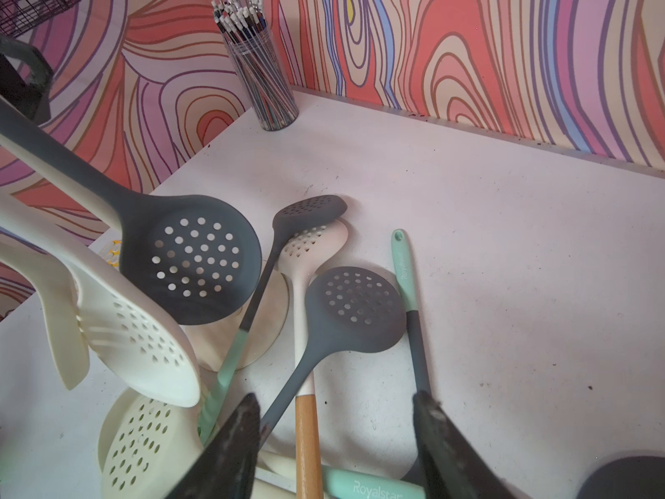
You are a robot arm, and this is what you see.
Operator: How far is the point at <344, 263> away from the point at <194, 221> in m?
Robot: 0.189 m
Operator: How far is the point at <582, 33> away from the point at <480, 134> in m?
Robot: 0.140 m
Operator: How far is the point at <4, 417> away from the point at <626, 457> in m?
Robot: 0.670 m
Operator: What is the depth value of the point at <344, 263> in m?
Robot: 0.362 m
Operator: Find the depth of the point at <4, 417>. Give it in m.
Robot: 0.366 m
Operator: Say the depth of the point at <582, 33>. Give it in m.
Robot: 0.311 m
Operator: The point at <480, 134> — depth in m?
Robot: 0.423 m
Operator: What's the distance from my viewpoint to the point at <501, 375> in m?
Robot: 0.255 m
